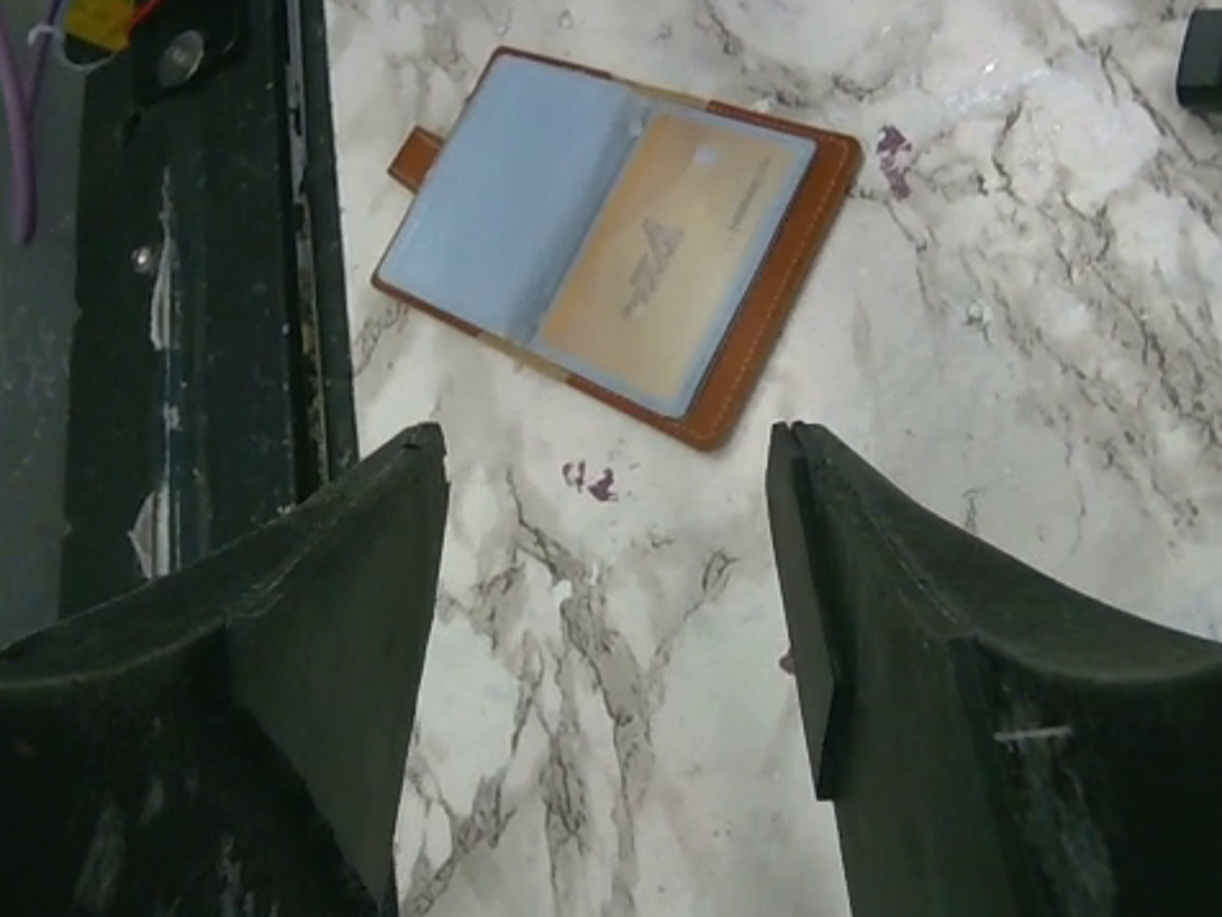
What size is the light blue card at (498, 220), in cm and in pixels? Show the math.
Actual size ≈ 9.5 cm
Opposite edges: (450, 315), (574, 72)
Size in the image = √((574 − 450)² + (315 − 72)²) = 273 px
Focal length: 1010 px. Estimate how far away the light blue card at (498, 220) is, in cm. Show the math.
Depth = focal length × actual size ÷ size in the image = 1010 × 9.5 ÷ 273 = 35.1 cm
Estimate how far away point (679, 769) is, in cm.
27.2
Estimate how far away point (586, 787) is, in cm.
28.2
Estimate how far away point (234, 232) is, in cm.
43.1
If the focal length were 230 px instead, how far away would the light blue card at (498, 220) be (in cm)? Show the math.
Depth = focal length × actual size ÷ size in the image = 230 × 9.5 ÷ 273 = 8.0 cm
